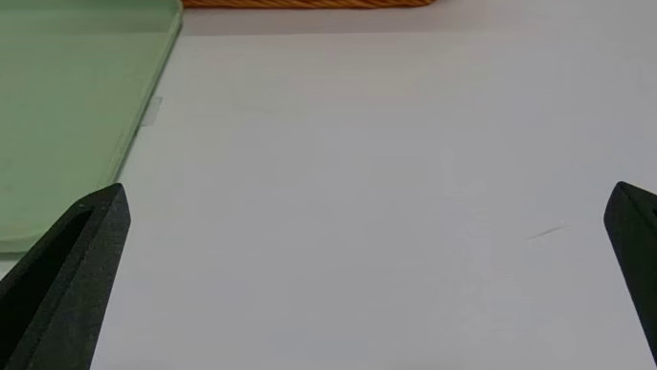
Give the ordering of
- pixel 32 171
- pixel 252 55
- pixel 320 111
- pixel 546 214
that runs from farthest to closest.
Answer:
1. pixel 252 55
2. pixel 320 111
3. pixel 32 171
4. pixel 546 214

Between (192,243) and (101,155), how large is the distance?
89mm

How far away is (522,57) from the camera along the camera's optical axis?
409mm

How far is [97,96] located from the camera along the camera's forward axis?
14.68 inches

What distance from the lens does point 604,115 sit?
1.152 ft

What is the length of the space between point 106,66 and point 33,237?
167mm

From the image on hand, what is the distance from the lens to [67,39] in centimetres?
43.1

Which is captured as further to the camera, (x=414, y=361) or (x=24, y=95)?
(x=24, y=95)

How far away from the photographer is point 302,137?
0.34 meters

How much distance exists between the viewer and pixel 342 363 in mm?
221

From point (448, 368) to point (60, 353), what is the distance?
163 mm

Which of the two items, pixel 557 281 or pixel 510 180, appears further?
pixel 510 180

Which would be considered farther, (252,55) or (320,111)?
(252,55)

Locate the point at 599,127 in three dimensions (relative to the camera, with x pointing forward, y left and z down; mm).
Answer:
(342, -146, -30)

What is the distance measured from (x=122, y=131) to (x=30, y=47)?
13.8 cm

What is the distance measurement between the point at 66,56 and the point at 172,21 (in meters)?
0.08

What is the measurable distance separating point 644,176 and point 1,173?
32.1 centimetres

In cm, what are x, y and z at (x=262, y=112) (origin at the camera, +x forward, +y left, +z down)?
(35.8, 3.8, -4.1)

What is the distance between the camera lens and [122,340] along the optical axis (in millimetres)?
230

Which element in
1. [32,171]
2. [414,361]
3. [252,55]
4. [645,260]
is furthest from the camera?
[252,55]

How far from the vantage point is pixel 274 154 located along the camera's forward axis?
0.33 m

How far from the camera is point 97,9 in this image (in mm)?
466

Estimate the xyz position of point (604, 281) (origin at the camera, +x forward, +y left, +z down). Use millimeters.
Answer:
(252, -112, 39)
